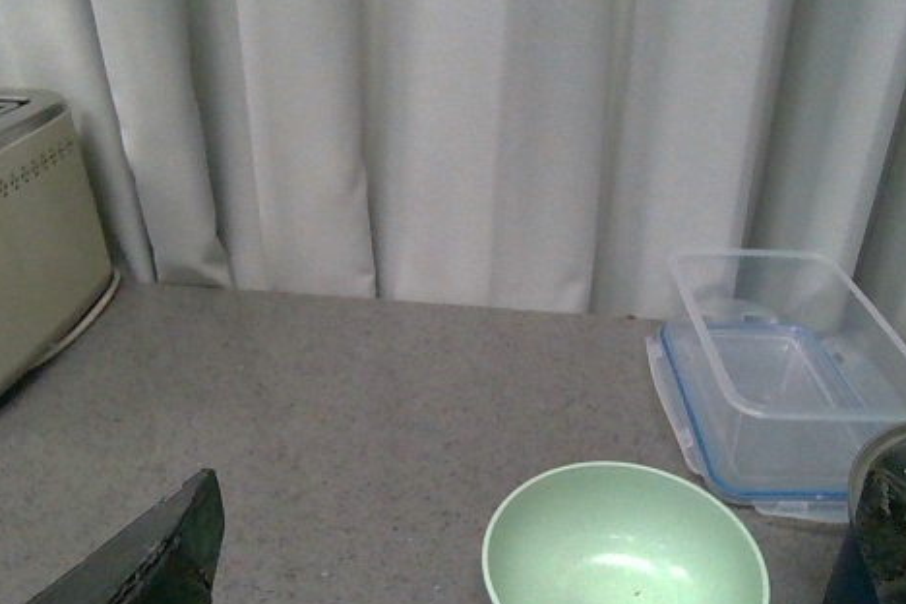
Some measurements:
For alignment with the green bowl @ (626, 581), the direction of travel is right.
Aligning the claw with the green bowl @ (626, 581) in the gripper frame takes 3.2 inches right and 10.4 inches down.
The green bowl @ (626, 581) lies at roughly 16.4 inches from the camera.
